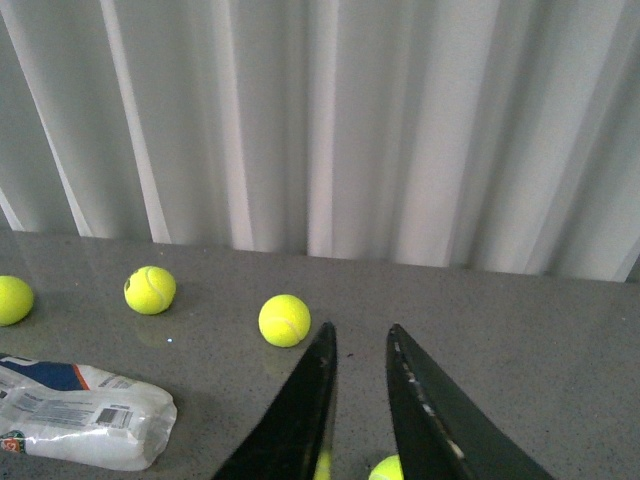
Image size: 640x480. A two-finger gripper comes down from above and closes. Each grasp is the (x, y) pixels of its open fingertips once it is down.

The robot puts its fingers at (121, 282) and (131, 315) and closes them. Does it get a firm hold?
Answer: No

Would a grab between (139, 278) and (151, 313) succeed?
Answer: Yes

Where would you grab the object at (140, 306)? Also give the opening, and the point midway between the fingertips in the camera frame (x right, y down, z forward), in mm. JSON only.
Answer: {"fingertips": [[116, 298], [180, 291]], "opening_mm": 86, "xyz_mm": [-240, 70, 557]}

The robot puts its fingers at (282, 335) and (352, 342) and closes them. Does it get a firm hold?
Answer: No

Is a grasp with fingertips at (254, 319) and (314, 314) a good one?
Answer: Yes

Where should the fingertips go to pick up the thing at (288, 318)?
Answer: [[251, 324], [318, 321]]

